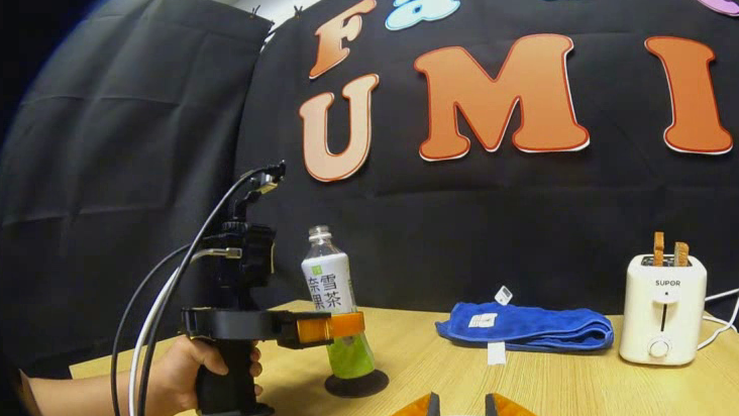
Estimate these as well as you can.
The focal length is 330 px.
Query: Would you say the surface at (356, 344) sits under 20 cm away from the camera?
Result: No.
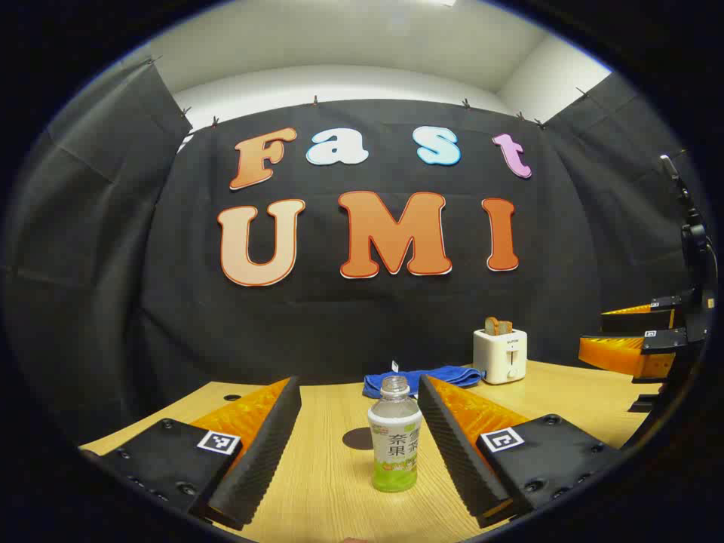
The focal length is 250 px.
Query: Would you say the surface at (400, 179) sits under 50 cm away from the camera?
Result: No.
